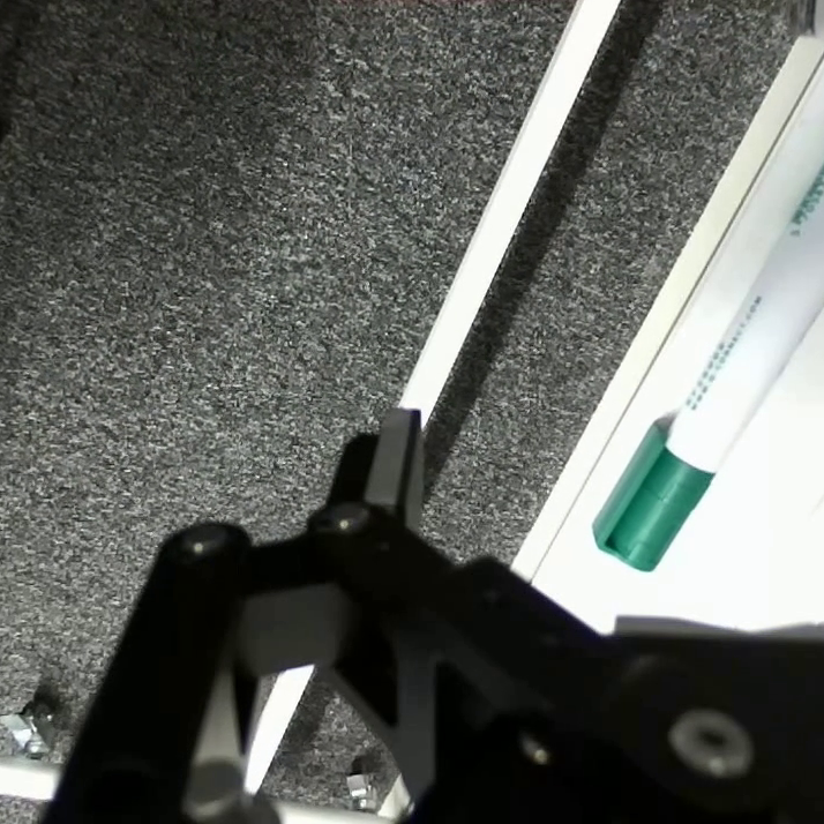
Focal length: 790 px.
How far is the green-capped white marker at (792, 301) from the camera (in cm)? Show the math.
Real size ≈ 1.6 cm
Edges: (757, 279), (814, 316)
Size in the image = √((814 - 757)² + (316 - 279)²) = 68 px
Depth = focal length · real size / size in the image = 790 · 1.6 / 68 = 18.6 cm
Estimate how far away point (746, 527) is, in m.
0.237
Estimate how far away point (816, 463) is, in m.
0.230
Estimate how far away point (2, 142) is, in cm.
75.3
